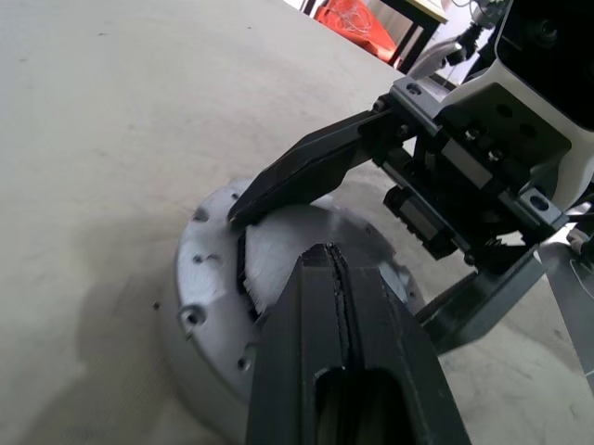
nearest to cam (the surface at (x=416, y=127)|the motor housing located at (x=200, y=306)) ... the motor housing located at (x=200, y=306)
the surface at (x=71, y=400) vs the surface at (x=231, y=243) closest ... the surface at (x=71, y=400)
distance from camera to the surface at (x=402, y=142) ... 0.14 m
the surface at (x=242, y=326) range from camera ... 0.10 m
distance from the motor housing located at (x=200, y=306) to the surface at (x=71, y=400) ... 0.04 m
